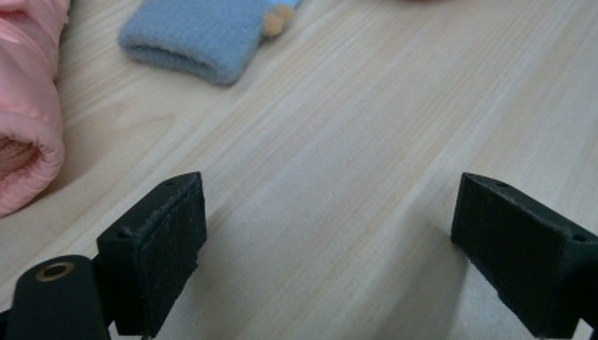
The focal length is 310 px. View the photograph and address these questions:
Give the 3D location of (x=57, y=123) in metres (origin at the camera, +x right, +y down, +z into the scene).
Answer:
(-0.076, -0.015, 0.099)

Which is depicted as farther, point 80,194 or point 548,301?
point 80,194

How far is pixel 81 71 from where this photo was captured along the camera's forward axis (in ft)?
0.454

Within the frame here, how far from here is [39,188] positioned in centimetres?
10.4

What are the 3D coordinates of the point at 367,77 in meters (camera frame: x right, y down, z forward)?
(0.030, -0.040, 0.136)

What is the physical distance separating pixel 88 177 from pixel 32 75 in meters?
0.037

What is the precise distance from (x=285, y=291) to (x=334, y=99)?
0.255 feet

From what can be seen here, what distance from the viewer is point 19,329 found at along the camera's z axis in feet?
0.153

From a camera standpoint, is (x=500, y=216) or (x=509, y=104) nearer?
(x=500, y=216)

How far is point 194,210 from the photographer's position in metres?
0.082

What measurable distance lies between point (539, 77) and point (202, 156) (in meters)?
0.148

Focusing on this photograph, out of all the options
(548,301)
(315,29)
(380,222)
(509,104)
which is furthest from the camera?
(315,29)

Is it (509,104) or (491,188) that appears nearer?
(491,188)

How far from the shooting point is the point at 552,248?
6.2 centimetres

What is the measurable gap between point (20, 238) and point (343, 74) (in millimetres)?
133

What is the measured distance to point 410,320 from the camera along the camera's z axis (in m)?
0.093

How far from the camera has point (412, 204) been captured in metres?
0.110

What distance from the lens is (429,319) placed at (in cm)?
9.3

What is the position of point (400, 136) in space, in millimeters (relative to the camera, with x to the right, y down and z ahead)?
(40, -13, 122)

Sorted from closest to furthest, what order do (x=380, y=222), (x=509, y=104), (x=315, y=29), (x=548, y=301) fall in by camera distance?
(x=548, y=301) < (x=380, y=222) < (x=509, y=104) < (x=315, y=29)

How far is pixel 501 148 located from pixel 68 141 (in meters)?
0.168

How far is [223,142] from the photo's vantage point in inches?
4.77
